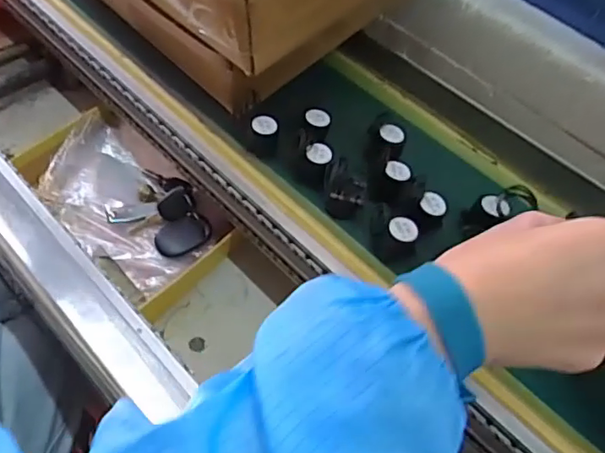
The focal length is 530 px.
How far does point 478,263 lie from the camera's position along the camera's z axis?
257 mm

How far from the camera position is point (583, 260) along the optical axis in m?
0.24

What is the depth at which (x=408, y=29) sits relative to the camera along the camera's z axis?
2.044 ft

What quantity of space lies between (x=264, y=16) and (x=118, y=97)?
21.0 cm

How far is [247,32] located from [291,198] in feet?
0.44

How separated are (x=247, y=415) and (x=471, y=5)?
49.7 cm

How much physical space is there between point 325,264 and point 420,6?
0.33 metres

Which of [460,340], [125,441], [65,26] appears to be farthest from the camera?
[65,26]

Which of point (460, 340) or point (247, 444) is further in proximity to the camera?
point (460, 340)

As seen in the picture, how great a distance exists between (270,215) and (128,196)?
189 millimetres

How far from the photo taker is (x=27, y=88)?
619 millimetres

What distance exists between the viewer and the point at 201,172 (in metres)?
0.47

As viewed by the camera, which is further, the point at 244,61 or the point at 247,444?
the point at 244,61

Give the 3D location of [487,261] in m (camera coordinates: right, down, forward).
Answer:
(0.081, 0.017, 0.255)

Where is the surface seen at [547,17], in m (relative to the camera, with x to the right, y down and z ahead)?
(0.227, -0.199, 0.575)

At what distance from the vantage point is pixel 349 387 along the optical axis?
0.21 metres

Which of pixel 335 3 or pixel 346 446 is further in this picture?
pixel 335 3

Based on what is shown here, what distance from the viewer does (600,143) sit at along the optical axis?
55.6 centimetres

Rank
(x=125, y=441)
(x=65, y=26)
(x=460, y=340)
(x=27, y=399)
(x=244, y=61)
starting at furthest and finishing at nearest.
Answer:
(x=65, y=26), (x=27, y=399), (x=244, y=61), (x=460, y=340), (x=125, y=441)

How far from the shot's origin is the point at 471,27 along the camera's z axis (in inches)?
22.71

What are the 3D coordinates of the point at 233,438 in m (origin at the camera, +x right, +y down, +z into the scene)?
(-0.028, 0.085, 0.203)

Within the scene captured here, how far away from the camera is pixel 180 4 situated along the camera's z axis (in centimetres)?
41.3

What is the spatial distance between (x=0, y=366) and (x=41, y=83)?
35.3 centimetres
